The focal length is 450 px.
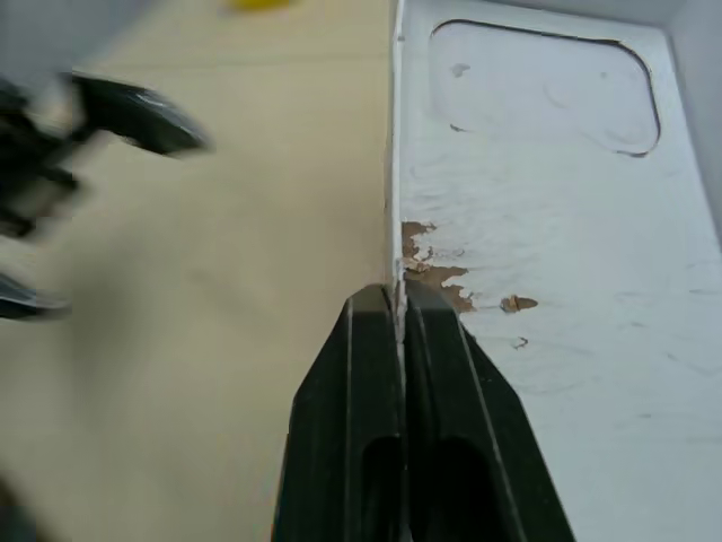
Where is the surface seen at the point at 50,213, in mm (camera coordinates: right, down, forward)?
(-146, -27, 210)

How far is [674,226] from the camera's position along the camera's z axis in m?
0.134

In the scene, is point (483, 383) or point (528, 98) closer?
point (483, 383)

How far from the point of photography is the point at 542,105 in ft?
0.470

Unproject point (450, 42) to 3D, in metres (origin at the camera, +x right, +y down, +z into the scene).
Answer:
(0.032, -0.077, 0.150)

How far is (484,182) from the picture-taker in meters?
0.130

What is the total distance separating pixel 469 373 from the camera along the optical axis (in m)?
0.065

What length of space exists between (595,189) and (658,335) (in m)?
0.045

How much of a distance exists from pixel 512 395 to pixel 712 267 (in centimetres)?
10.8

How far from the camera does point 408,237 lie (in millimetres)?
122

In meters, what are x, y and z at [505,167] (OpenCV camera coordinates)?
(0.045, -0.031, 0.132)

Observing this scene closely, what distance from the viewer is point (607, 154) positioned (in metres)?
0.140

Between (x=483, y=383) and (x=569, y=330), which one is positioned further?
(x=569, y=330)

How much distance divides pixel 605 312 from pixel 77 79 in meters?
0.229

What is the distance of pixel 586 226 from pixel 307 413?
103mm

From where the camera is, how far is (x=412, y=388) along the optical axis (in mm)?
66

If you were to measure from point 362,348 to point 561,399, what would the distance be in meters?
0.071

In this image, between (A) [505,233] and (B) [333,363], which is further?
(A) [505,233]

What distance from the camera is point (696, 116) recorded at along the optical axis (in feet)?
0.484

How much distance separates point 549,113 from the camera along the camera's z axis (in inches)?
5.61

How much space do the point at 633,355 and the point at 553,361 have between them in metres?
0.023
